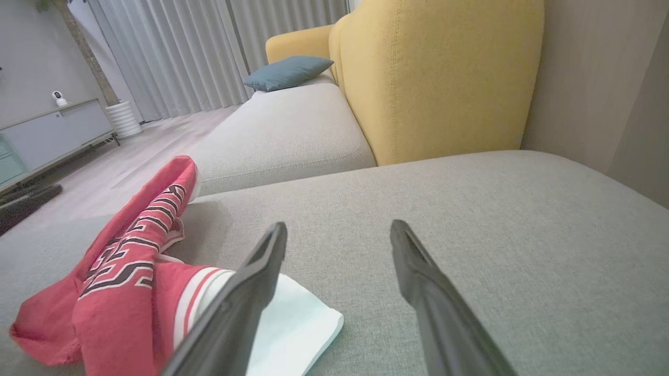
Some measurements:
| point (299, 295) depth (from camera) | 21.4 centimetres. |
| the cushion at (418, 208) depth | 31.4 centimetres. |
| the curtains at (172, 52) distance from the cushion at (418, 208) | 408.8 centimetres. |
